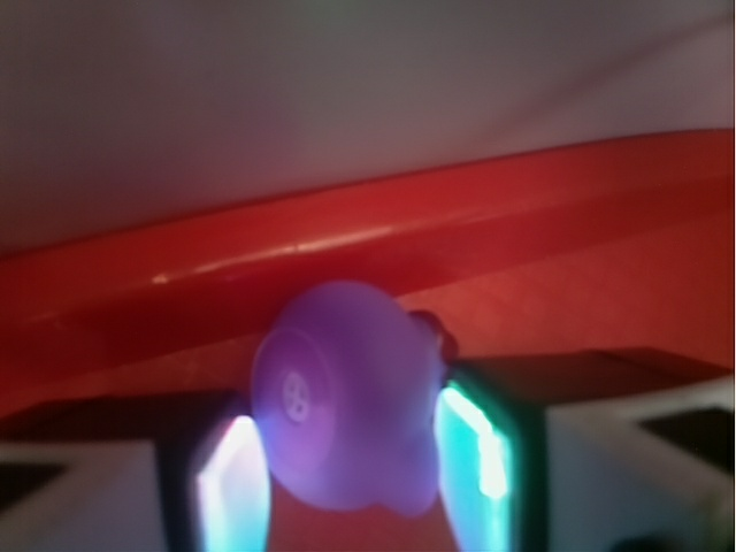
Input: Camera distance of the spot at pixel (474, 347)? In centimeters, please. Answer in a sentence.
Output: The camera sees the spot at pixel (474, 347) at a depth of 7.7 centimeters.
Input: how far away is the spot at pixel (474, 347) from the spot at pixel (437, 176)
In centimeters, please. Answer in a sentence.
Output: A string stretched from the spot at pixel (437, 176) to the spot at pixel (474, 347) would measure 3.5 centimeters.
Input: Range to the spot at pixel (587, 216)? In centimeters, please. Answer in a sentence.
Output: The camera is separated from the spot at pixel (587, 216) by 7.6 centimeters.
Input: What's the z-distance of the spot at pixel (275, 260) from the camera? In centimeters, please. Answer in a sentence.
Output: Along the camera's viewing axis, the spot at pixel (275, 260) is 6.0 centimeters out.
